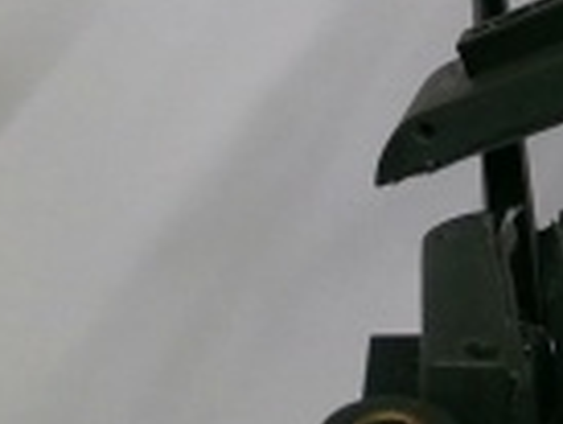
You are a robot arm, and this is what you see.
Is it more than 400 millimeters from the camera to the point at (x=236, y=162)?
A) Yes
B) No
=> B)
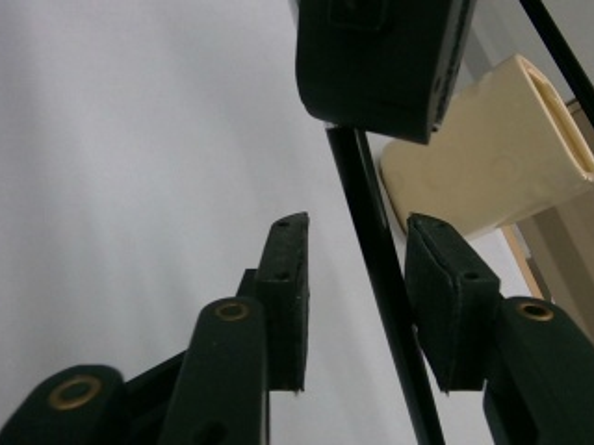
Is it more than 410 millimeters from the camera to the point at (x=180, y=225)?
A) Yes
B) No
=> B)
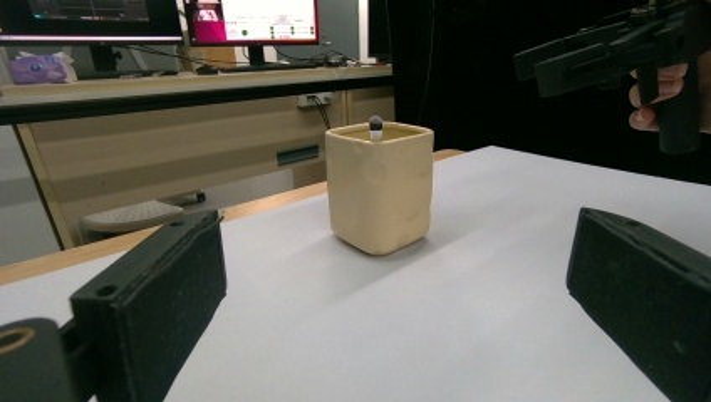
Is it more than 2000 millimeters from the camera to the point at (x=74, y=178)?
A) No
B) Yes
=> A)
